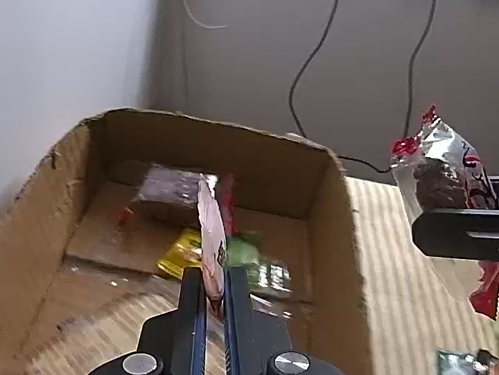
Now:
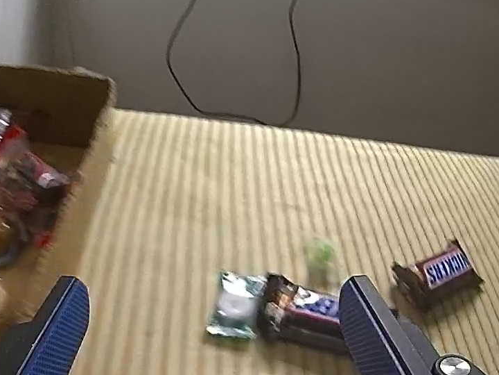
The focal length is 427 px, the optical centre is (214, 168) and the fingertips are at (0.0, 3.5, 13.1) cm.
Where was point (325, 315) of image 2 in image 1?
out of view
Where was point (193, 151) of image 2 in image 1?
[381, 221]
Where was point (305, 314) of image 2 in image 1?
out of view
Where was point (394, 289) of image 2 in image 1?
out of view
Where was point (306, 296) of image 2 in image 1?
out of view
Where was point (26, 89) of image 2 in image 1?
[221, 148]
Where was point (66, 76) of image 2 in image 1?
[274, 139]
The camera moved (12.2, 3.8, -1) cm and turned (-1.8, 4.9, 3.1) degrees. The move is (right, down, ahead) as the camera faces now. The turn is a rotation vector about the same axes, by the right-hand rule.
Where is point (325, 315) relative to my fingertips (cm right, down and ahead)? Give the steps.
In image 1: out of view, so can't triangulate
Depth ≈ 21.2 cm
Right of the camera ≈ 5.9 cm
Down from the camera ≈ 7.8 cm
From the fingertips = (right, down, depth) - fingertips = (5.9, 7.8, 21.2) - (0.0, 3.5, 13.1) = (5.9, 4.3, 8.1) cm
Between the fingers? no
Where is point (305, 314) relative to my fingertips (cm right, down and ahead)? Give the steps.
In image 1: out of view, so can't triangulate
Depth ≈ 21.2 cm
Right of the camera ≈ 4.8 cm
Down from the camera ≈ 7.7 cm
From the fingertips = (right, down, depth) - fingertips = (4.8, 7.7, 21.2) - (0.0, 3.5, 13.1) = (4.8, 4.2, 8.1) cm
Between the fingers? no
